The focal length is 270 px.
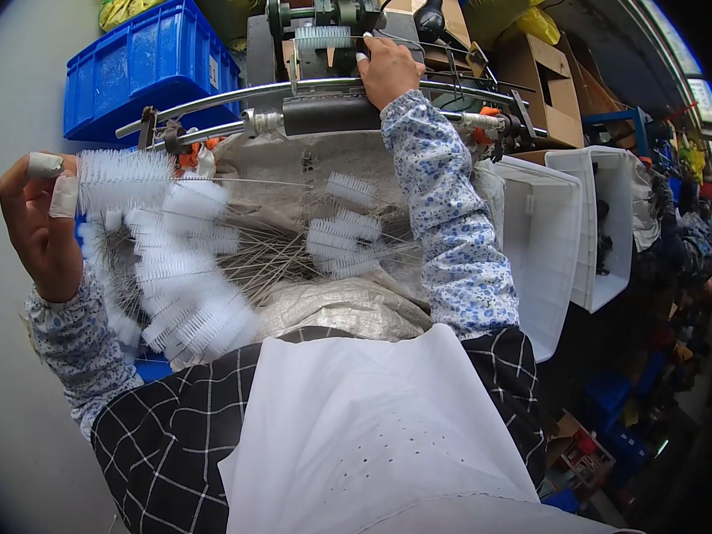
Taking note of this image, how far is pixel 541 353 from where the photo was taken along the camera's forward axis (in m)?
0.777

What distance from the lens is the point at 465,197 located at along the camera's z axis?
270 millimetres

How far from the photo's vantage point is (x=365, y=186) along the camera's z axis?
428 mm

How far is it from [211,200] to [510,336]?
35.8 centimetres

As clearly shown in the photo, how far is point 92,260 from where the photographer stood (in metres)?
0.462

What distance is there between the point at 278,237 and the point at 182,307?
0.633 feet

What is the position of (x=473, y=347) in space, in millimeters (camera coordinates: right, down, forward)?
(106, 70, 221)

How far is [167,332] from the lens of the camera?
1.009 ft

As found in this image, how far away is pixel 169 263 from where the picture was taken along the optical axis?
0.998 ft

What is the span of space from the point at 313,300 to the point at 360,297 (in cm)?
6.5

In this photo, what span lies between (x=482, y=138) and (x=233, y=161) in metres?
0.414

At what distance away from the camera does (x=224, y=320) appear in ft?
1.016

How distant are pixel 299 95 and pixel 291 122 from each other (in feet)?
0.144

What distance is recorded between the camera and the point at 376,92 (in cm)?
25.5

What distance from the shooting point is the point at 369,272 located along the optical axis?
0.431 m

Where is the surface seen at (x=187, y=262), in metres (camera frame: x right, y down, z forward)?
(-0.222, -0.007, 0.313)

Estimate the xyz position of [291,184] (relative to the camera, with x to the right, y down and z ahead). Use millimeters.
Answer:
(-100, -130, 410)
